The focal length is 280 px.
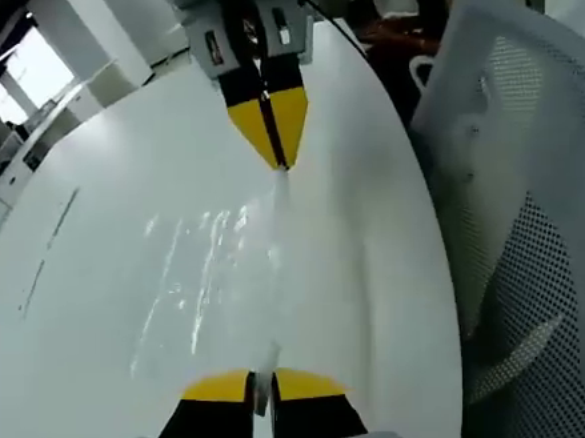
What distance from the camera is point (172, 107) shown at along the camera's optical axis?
0.499 metres

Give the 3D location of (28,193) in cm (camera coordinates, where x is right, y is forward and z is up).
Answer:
(-91.8, 66.5, 11.6)

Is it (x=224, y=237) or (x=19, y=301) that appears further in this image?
(x=19, y=301)

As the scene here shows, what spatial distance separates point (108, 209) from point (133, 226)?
3.72 inches

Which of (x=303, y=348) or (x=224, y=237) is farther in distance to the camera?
(x=224, y=237)

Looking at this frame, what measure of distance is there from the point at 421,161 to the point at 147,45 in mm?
4676

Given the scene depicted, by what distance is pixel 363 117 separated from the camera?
299mm

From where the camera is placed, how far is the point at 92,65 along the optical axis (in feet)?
9.255

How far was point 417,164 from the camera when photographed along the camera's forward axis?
0.240m

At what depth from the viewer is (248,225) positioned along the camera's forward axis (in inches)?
10.06

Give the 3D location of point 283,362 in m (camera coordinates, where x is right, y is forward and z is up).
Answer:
(-0.004, 0.174, -0.097)

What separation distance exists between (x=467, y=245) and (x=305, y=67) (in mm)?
371

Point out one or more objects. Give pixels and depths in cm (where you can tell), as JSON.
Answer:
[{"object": "white table", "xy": [76, 360], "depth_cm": 21.6}, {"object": "clear plastic resealable bag", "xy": [203, 273]}]

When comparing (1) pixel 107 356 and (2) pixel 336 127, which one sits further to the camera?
(2) pixel 336 127

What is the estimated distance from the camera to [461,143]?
8.06 inches

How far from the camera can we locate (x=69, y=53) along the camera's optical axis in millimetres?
2533

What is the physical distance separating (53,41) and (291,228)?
4.655 m

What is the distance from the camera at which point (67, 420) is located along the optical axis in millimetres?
172
